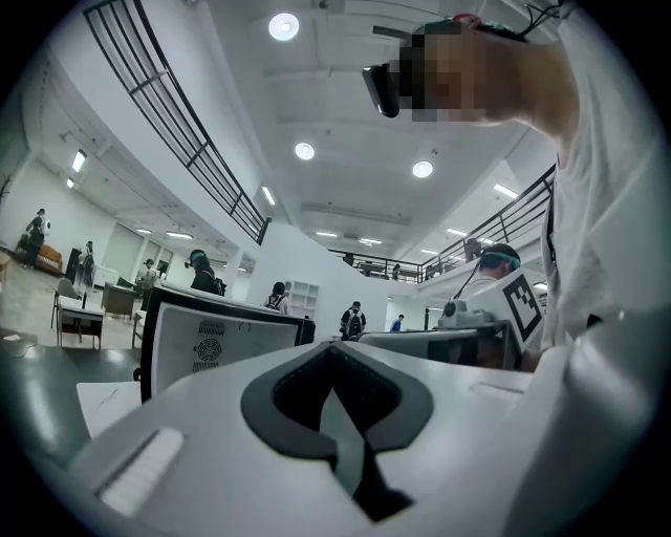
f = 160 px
In the real scene, the point at column 404, row 210 and the point at column 306, row 310 are separated by 5.2 metres, point to point.
In the real scene, the point at column 364, row 209 and the point at column 426, row 218 are separated by 2.6 metres, point to point.
In the real scene, the point at column 360, row 239 and the point at column 366, row 134 are separated by 5.3 metres, point to point.
The camera depth at the point at column 202, row 224 is 2.7 metres.
The distance between the camera and the point at column 366, row 134 comes out to 3.6 metres.
In terms of distance to the camera, between the point at column 364, row 209 and the point at column 306, row 310 the larger belongs to the point at column 364, row 209.
